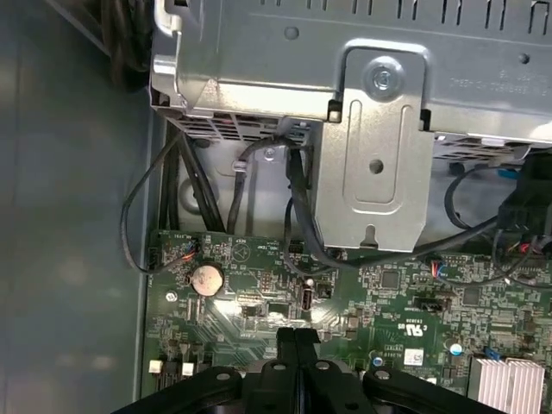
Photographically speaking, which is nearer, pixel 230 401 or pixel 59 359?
pixel 230 401

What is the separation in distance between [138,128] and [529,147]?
0.204 m

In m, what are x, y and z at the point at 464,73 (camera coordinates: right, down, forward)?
(0.082, -0.060, 0.146)

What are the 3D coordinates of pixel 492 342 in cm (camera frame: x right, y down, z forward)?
(15.5, 9.3, 24.0)

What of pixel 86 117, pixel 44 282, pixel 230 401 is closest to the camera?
pixel 230 401

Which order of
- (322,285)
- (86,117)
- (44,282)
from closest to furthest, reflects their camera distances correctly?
(44,282) < (86,117) < (322,285)

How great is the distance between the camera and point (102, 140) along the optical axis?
6.19 inches

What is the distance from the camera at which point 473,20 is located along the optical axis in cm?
14.4

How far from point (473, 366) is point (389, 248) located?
0.513 feet

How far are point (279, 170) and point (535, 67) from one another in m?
0.150

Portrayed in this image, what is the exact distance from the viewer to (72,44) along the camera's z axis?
0.420 feet

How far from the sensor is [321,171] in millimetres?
146

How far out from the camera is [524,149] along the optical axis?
6.34 inches

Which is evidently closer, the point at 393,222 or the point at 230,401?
the point at 230,401

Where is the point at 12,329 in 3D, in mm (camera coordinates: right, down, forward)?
(-83, 37, 107)

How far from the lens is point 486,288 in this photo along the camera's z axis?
23.8cm

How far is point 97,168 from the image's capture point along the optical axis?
15.5 cm

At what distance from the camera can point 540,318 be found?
240mm

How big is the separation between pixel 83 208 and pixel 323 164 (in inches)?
4.12

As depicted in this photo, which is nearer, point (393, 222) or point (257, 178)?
point (393, 222)

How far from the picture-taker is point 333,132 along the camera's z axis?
0.476ft

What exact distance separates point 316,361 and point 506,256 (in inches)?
7.37

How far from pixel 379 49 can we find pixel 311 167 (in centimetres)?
5.8
